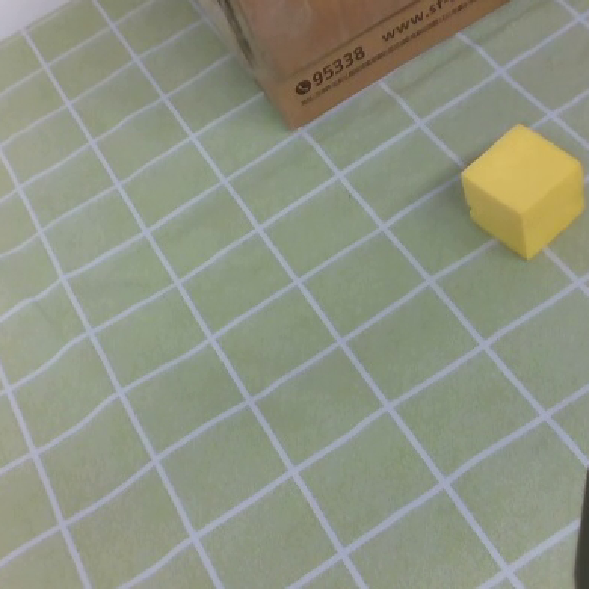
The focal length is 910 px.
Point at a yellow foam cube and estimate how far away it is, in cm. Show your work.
Position in the image: (523, 186)
Edges: (486, 151), (564, 229)
Size in pixels = sqrt((564 - 486)^2 + (229 - 151)^2) = 110 px
Physical size: about 4.9 cm
Distance from the camera = focal length * physical size / size in pixels = 910 * 4.9 / 110 = 40.5 cm
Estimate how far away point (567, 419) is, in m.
0.36
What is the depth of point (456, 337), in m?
0.39
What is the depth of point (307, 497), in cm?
37.4
